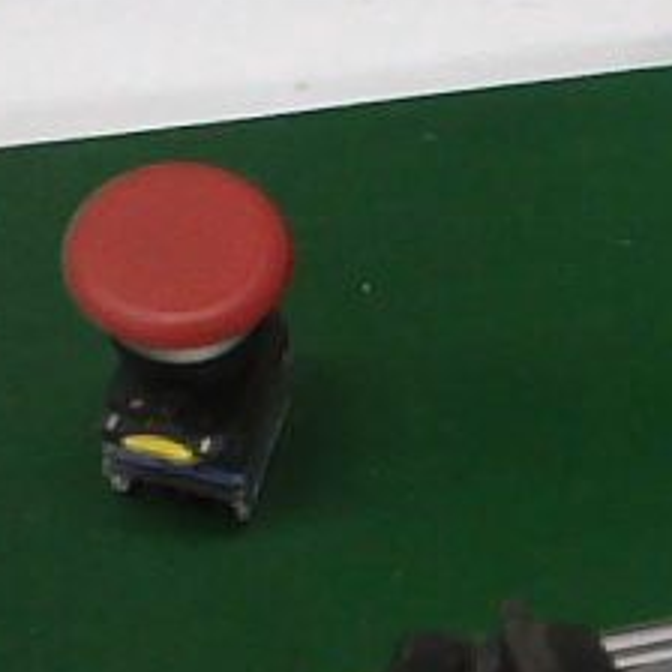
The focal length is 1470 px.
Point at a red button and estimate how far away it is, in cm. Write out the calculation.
Pixel: (175, 247)
Edge pixels: (64, 256), (292, 256)
Size in pixels = 292 - 64 = 228 px
Real size ≈ 3.8 cm
Distance = focal length * real size / size in pixels = 1470 * 3.8 / 228 = 24.5 cm
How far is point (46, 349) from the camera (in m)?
0.324
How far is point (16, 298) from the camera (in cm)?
33.0
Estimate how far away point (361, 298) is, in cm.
33.8
